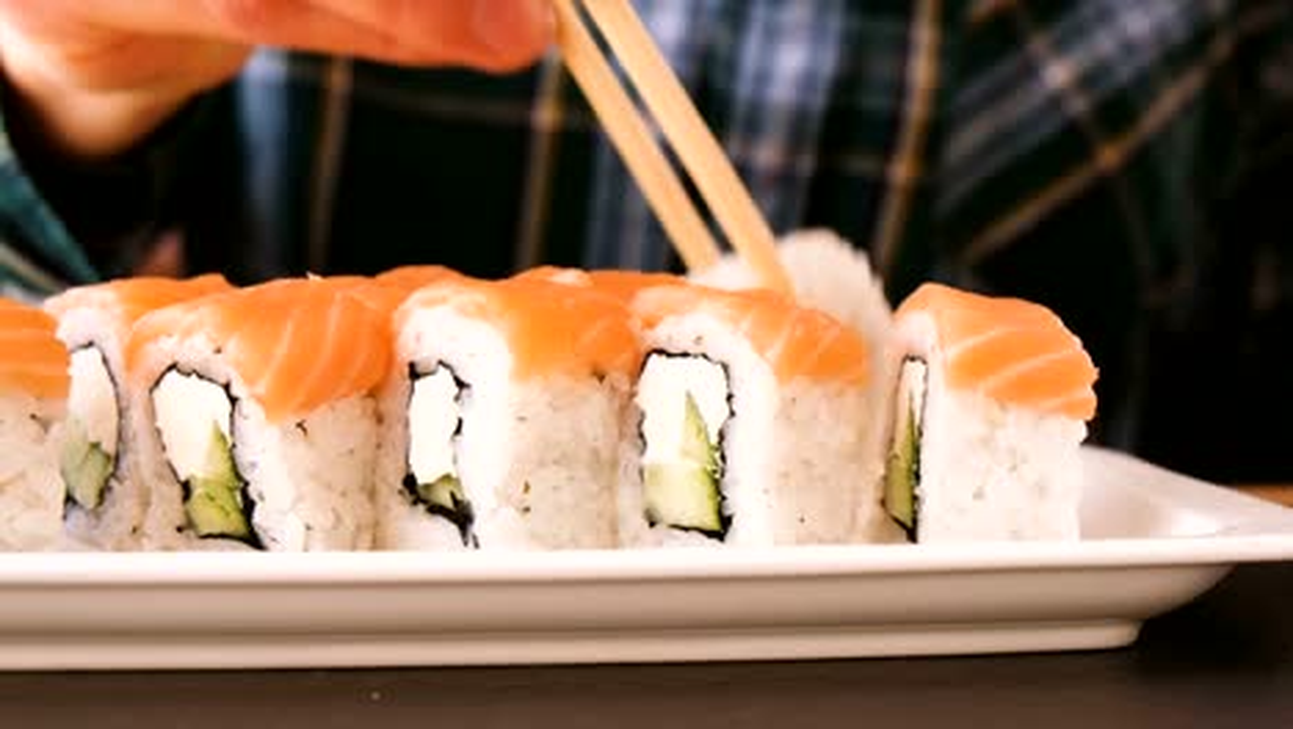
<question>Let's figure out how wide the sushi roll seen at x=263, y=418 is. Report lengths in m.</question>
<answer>~0.039m</answer>
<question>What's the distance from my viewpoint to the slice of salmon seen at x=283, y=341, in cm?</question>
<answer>~49.5cm</answer>
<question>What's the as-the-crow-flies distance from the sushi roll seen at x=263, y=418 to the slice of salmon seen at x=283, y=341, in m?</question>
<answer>~0.013m</answer>
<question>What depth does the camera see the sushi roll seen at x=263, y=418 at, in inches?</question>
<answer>~19.5in</answer>
